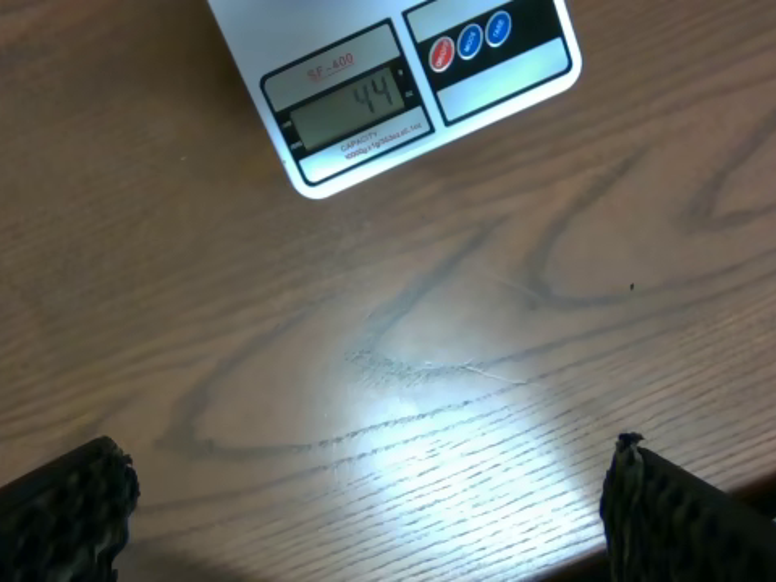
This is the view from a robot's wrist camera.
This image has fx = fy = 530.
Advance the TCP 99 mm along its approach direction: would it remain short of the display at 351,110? yes
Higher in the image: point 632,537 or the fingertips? In the image, the fingertips appear higher than point 632,537.
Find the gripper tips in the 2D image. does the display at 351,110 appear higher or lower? The display at 351,110 is higher in the 2D image.
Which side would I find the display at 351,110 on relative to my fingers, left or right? That's left.
